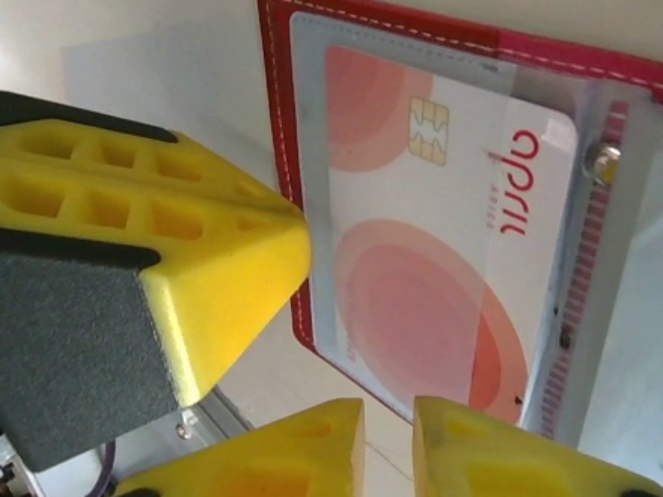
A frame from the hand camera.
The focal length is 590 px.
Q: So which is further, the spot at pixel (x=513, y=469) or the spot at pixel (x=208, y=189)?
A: the spot at pixel (x=208, y=189)
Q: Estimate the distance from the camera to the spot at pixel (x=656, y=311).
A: 8.0 centimeters
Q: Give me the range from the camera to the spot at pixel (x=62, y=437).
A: 11.8 centimeters
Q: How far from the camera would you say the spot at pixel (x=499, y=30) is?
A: 9.0 centimeters
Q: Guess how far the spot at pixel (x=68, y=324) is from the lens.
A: 10.2 centimeters
